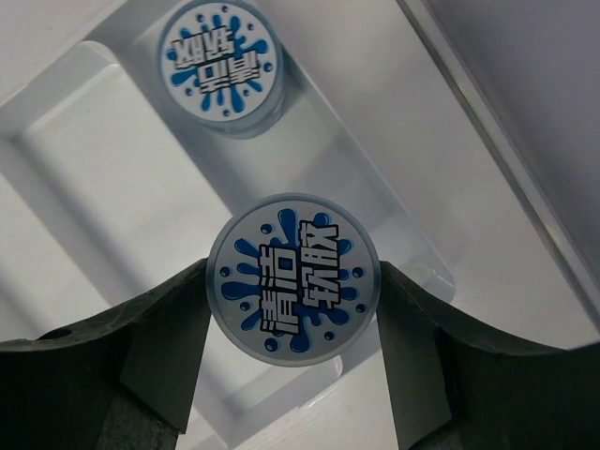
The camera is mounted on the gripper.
Question: Which is farther from the spot the photo was taken from, the spot at pixel (561, 18) or the spot at pixel (48, 184)? Answer in a sentence.
Answer: Of the pair the spot at pixel (561, 18) and the spot at pixel (48, 184), the one farther out is the spot at pixel (48, 184).

Question: What is the distance between the camera and the spot at pixel (295, 242)? Round it. Answer in a sentence.
Answer: The camera is separated from the spot at pixel (295, 242) by 5 inches.

Question: Need the closer of the spot at pixel (247, 174) and the spot at pixel (181, 381) to the camera. Answer in a sentence.
Answer: When the spot at pixel (247, 174) and the spot at pixel (181, 381) are compared by distance to the camera, the closer is the spot at pixel (181, 381).

Question: Quick one: depth of the spot at pixel (416, 200)? Round it. Answer in a sentence.
Answer: Measured from the camera, the spot at pixel (416, 200) is 10 inches away.

Question: What is the direct line distance between the spot at pixel (561, 18) and the spot at pixel (247, 174)? Round it. Answer in a sentence.
Answer: The spot at pixel (561, 18) and the spot at pixel (247, 174) sit about 8 inches from each other.

Question: Report the point-to-point distance between the spot at pixel (295, 242) and the spot at pixel (464, 33). Round it. Answer in a sentence.
Answer: Measured point to point, the spot at pixel (295, 242) and the spot at pixel (464, 33) are 9 inches apart.

Question: What is the distance between the camera and the spot at pixel (464, 33)? Round it. Answer in a sentence.
Answer: The range from the camera to the spot at pixel (464, 33) is 10 inches.

